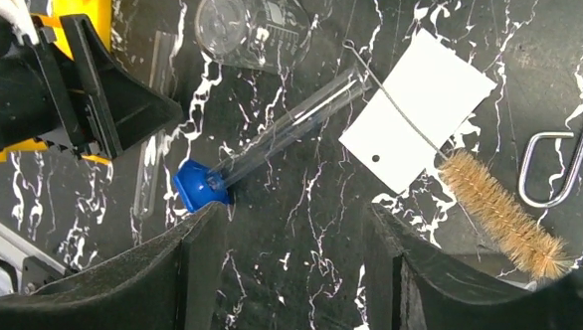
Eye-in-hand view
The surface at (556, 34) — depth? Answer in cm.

approx. 24.3 cm

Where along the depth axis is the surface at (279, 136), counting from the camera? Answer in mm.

approx. 348 mm

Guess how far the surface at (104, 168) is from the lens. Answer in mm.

approx. 466 mm

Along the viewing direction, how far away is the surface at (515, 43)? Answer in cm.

approx. 25.4 cm

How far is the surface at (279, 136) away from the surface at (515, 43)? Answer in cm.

approx. 18.2 cm

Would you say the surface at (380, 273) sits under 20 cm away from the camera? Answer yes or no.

yes

